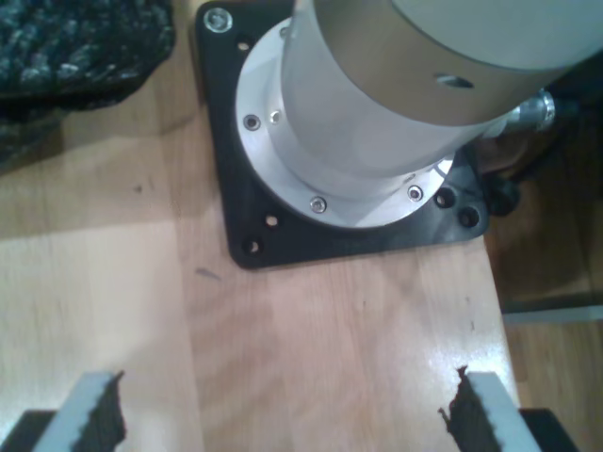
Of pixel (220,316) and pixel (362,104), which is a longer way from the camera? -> Pixel (220,316).
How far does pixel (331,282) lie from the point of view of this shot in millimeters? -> 300 millimeters.
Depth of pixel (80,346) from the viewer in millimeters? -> 268 millimeters.
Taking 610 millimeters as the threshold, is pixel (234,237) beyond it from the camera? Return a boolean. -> False
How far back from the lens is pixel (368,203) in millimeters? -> 295 millimeters.
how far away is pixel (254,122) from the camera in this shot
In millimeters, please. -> 291 millimeters.
